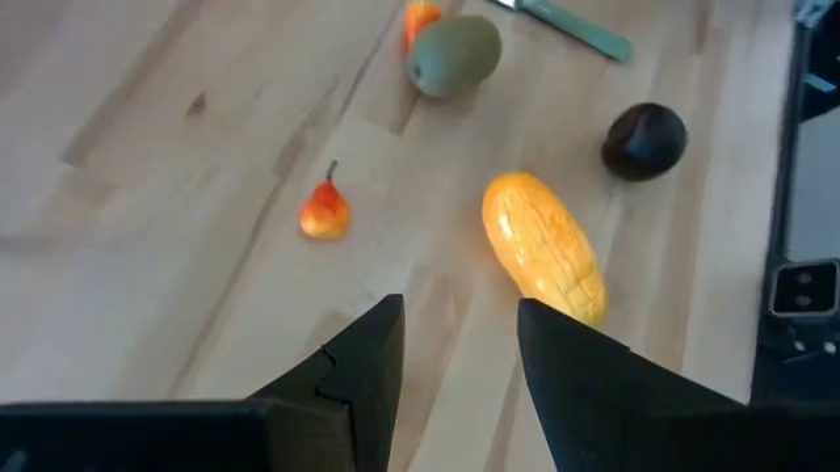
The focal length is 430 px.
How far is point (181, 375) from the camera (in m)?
0.23
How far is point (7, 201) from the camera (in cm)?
23.5
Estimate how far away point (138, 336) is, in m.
0.23
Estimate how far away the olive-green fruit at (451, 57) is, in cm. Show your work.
Physical size ≈ 6.2 cm
Edge pixels: (410, 57), (499, 57)
Apparent size = 499 - 410 = 89 px
Depth = focal length · physical size / apparent size = 430 · 6.2 / 89 = 30.0 cm
